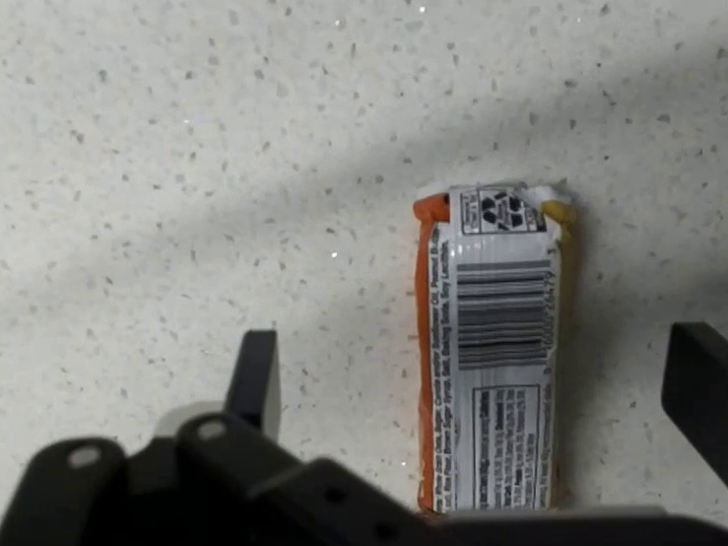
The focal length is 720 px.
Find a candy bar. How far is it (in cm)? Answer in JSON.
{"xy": [501, 322], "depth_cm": 19.7}
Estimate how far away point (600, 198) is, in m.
0.208
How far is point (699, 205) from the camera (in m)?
0.206
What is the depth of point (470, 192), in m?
0.196
